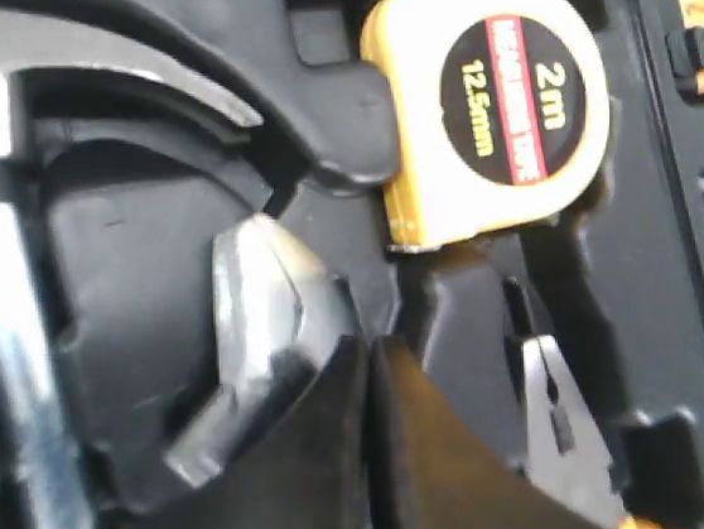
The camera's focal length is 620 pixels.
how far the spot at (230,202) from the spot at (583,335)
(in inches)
roughly 3.7 inches
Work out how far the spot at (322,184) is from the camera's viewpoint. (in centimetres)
It's roughly 12.6 centimetres from the lens.
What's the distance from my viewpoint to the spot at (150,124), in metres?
0.119 metres or so.
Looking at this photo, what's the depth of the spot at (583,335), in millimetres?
Somewhere near 156 millimetres.
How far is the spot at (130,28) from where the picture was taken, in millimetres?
The depth is 108 millimetres.
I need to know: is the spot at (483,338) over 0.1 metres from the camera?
Yes
